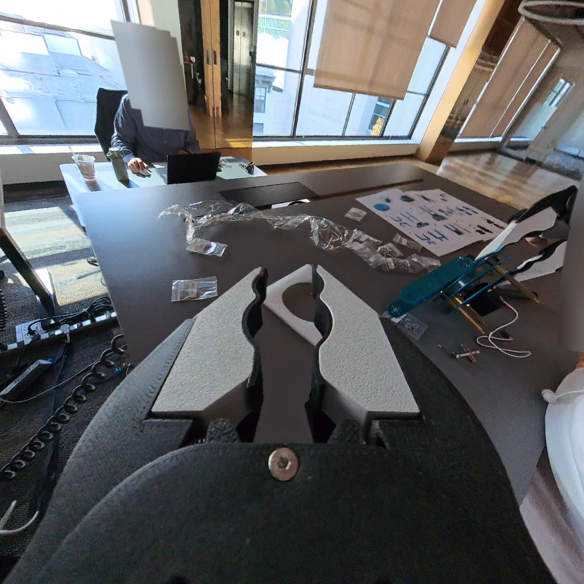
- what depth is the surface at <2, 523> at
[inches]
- 33.2 in.
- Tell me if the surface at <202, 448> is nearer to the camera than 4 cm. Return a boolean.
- False
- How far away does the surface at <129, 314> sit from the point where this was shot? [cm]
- 31.0 cm.
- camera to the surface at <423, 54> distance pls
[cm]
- 461.6 cm.
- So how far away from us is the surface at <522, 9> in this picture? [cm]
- 257.2 cm.
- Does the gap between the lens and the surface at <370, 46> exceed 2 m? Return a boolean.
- True
